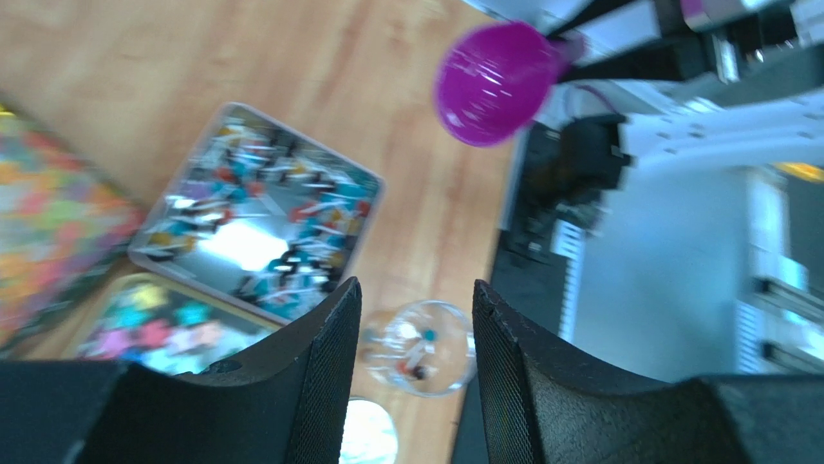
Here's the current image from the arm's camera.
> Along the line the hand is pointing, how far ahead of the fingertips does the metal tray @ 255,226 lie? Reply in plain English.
Ignoring sideways offset, the metal tray @ 255,226 is ahead of the fingertips along the gripper's axis by 194 mm.
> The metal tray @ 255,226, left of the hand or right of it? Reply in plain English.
In this image, the metal tray @ 255,226 sits on the gripper's left.
